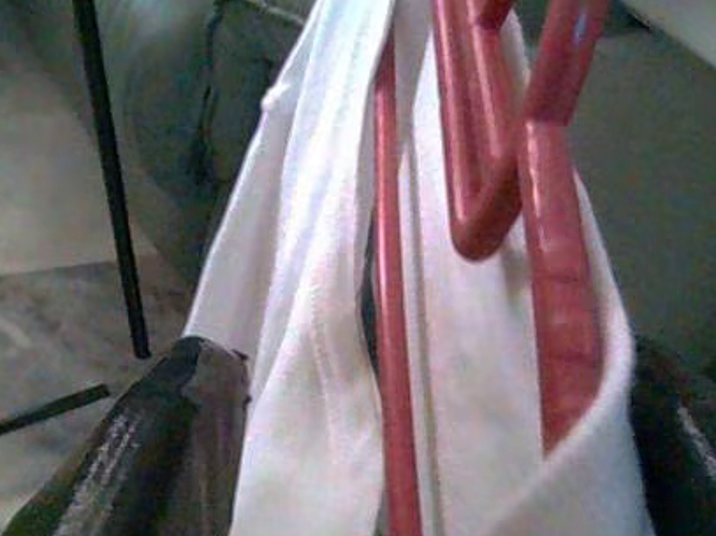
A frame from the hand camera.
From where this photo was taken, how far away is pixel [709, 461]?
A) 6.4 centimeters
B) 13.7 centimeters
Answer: A
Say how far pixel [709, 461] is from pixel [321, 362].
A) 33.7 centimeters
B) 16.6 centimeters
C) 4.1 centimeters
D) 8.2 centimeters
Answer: D
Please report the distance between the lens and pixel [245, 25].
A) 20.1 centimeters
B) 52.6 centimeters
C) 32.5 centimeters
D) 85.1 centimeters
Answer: B
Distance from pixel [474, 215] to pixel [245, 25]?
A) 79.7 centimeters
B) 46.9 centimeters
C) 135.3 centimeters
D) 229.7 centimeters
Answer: B
